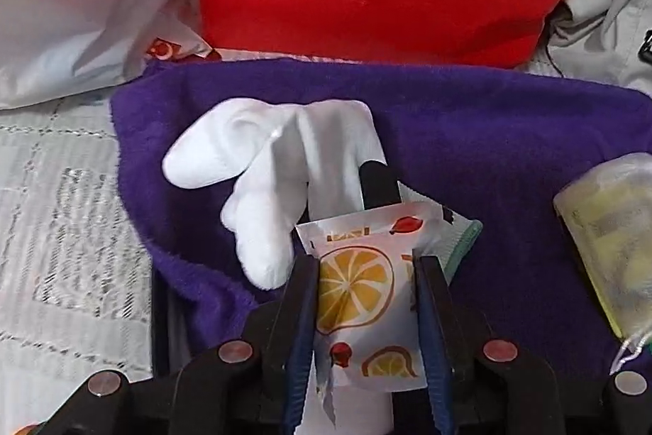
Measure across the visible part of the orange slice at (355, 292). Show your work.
True size ≈ 2.3 cm
Edges: (354, 327), (357, 245)
Apparent size = √((357 - 354)² + (327 - 245)²) = 82 px
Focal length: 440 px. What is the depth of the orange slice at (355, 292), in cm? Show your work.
Distance = focal length · true size / apparent size = 440 · 2.3 / 82 = 12.3 cm
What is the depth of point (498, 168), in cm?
25.7
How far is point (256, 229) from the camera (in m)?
0.13
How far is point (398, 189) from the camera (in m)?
0.21
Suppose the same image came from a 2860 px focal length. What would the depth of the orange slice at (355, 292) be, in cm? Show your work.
Distance = focal length · true size / apparent size = 2860 · 2.3 / 82 = 80.2 cm
